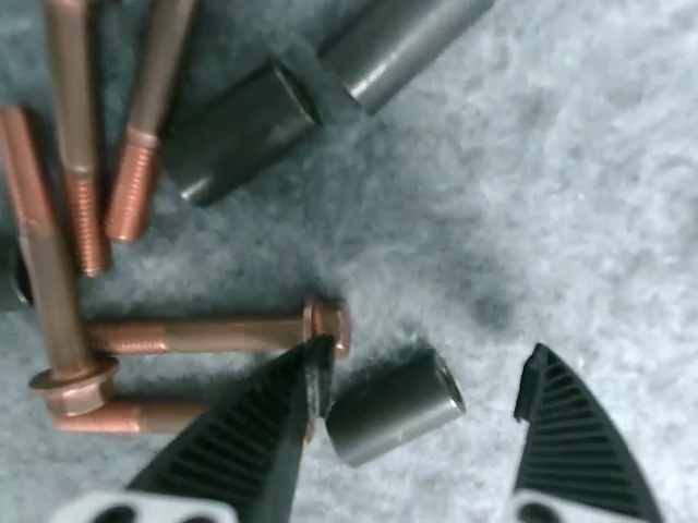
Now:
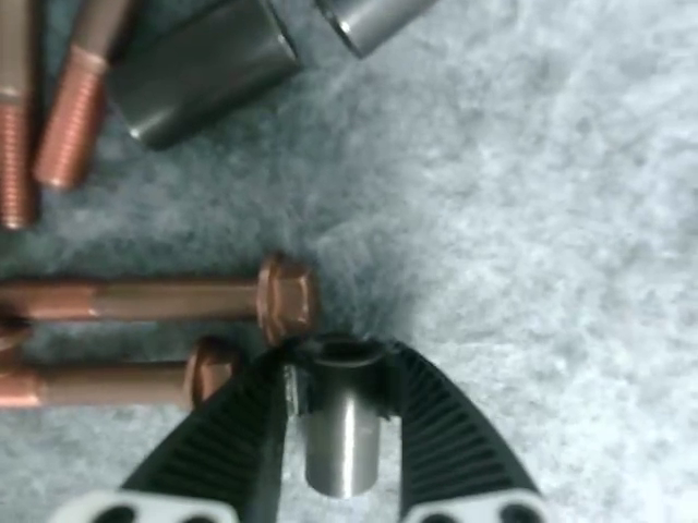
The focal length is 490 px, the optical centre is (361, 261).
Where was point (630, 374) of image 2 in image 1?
[640, 367]
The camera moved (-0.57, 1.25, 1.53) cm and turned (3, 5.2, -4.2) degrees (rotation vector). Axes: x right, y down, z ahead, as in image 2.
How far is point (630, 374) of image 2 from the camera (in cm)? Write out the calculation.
In image 1: (640, 367)
Lens distortion: small
Corrected for the turn = (640, 367) rotated by (-3, -5.2, 4.2) degrees = (578, 407)
Disparity in x = 578 - 630 = -52 px
Pixels from centre = 578 - 361 = 217 px
Depth = (focal length * move right - pixels from centre * move ahead) / disparity = (490 * (-0.57) - 217 * 1.53) / (-52) = (-279.3 - 332.01) / (-52) = -611.31 / (-52) = 11.8 cm
